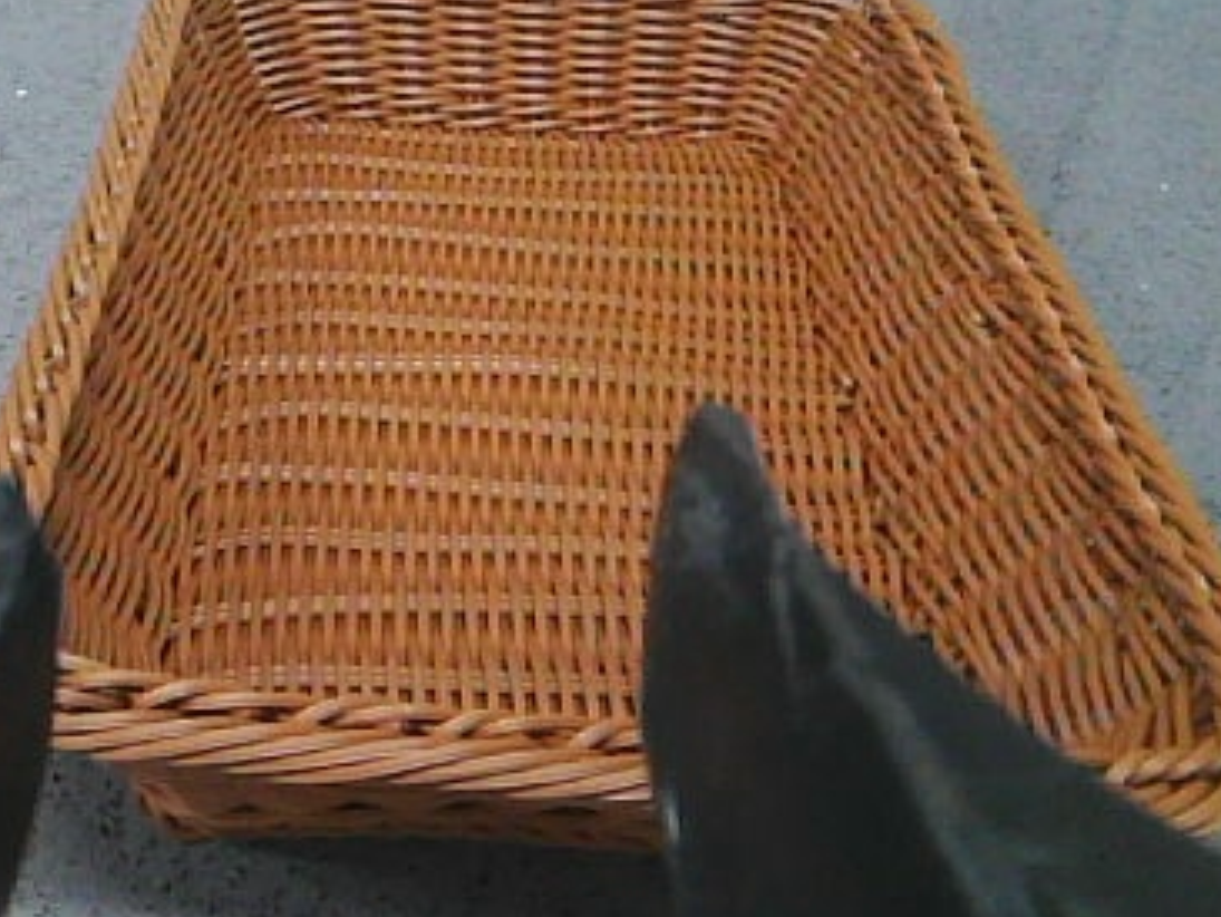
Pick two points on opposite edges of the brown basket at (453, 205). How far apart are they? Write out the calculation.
Physical size: about 24.1 cm
Opposite edges: (17, 372), (1137, 409)
Size in pixels = sqrt((1137 - 17)^2 + (409 - 372)^2) = 1121 px
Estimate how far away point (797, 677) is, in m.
0.095
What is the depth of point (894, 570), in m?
0.389
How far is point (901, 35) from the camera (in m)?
0.504
